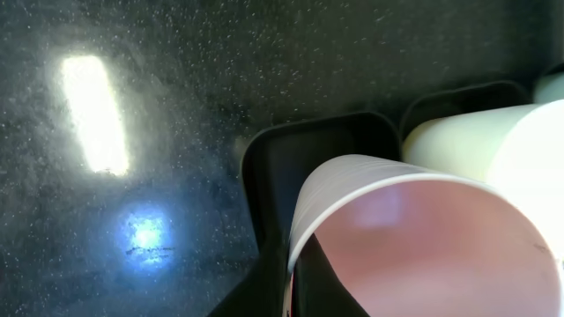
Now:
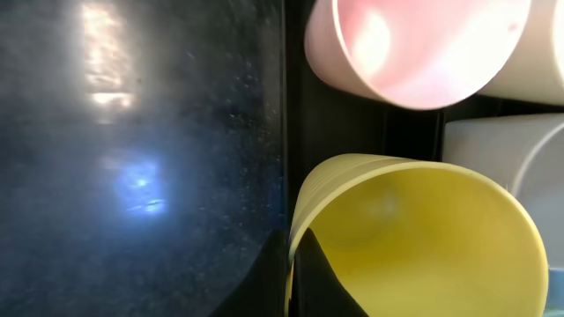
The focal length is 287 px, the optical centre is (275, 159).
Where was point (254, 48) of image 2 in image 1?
[231, 203]
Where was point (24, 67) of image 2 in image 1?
[21, 270]
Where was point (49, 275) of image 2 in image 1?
out of view
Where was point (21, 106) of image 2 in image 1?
[23, 304]
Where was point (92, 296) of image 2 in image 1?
out of view
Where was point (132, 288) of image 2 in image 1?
out of view
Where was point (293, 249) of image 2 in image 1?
on the gripper
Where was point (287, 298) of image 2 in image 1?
on the gripper
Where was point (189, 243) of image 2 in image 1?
out of view
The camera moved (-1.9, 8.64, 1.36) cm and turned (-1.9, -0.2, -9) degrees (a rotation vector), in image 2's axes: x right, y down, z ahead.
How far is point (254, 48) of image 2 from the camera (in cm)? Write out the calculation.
In image 1: (231, 203)
Lens distortion: small
With the camera's turn undone = (231, 203) rotated by (1.9, 0.2, 9) degrees = (227, 186)
Shift in y = 186 - 48 = 138 px
Pixels from centre = 186 - 159 = 27 px
Depth = (focal length × move down - pixels from centre × move ahead) / shift = (287 × 8.64 - 27 × 1.36) / 138 = (2479.68 - 36.72) / 138 = 2442.96 / 138 = 17.7 cm
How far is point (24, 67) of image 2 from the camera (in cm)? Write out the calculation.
In image 1: (21, 270)
Lens distortion: small
With the camera's turn undone = (21, 270) rotated by (1.9, 0.2, 9) degrees = (12, 219)
Shift in y = 219 - 67 = 152 px
Pixels from centre = 219 - 159 = 60 px
Depth = (focal length × move down - pixels from centre × move ahead) / shift = (287 × 8.64 - 60 × 1.36) / 152 = (2479.68 - 81.6) / 152 = 2398.08 / 152 = 15.8 cm
